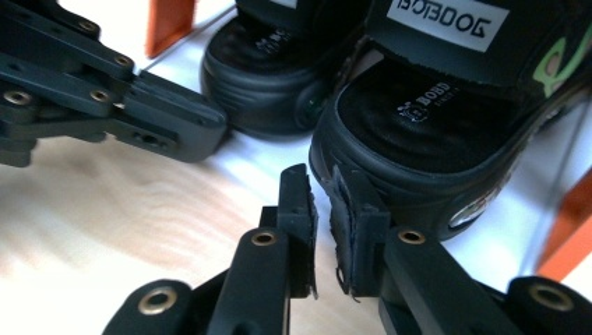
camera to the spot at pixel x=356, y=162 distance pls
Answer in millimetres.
89 mm

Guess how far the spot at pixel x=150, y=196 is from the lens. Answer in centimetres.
15.5 cm

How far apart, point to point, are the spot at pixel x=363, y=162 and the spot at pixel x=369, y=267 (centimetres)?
2.9 cm

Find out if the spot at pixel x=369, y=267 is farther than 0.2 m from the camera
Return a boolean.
False

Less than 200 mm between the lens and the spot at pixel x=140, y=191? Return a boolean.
True

